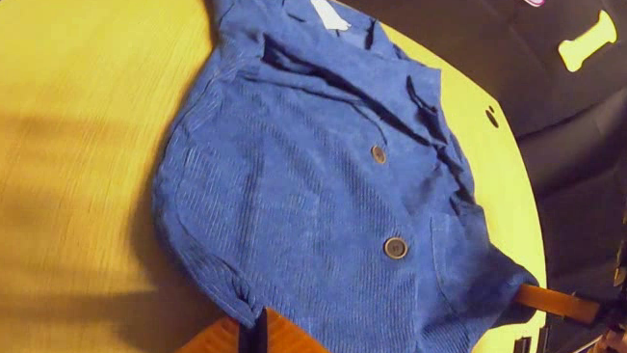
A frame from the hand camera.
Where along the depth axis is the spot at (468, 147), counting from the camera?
50.5 cm
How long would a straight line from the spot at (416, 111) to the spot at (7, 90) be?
46.5 cm
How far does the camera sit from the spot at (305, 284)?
20.8 cm
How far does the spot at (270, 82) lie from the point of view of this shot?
28.8 cm
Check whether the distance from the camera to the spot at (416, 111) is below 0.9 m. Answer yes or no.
yes
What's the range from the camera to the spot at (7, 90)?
16.2 cm
